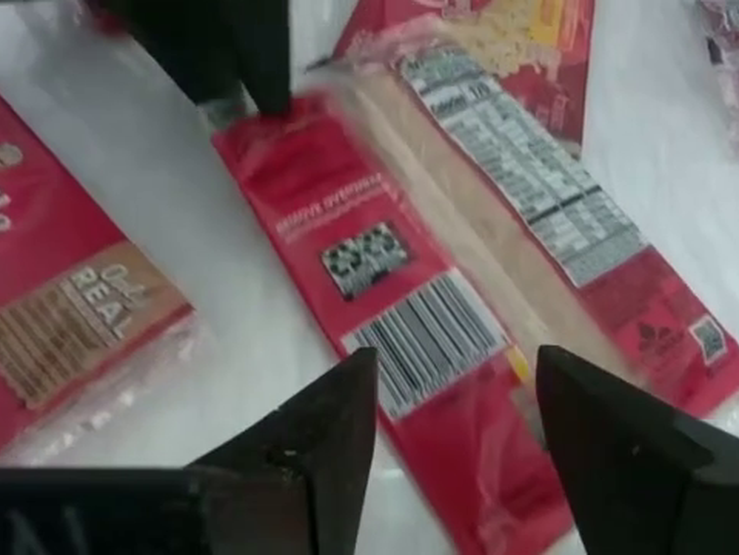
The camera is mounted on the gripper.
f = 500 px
Which way is the red popcorn bag at x=43, y=299 from the fingertips, left or right, and how far in inches? -> left by 4.2
Work out how much the end effector should move sideways and vertically to point at the print-side bag at x=464, y=255. In inches, please. -> right by 0.2 and up by 0.4
Where is the red popcorn bag at x=43, y=299 vertically relative to where my hand is pointing, in the wrist camera image in inches? -> up by 0.2
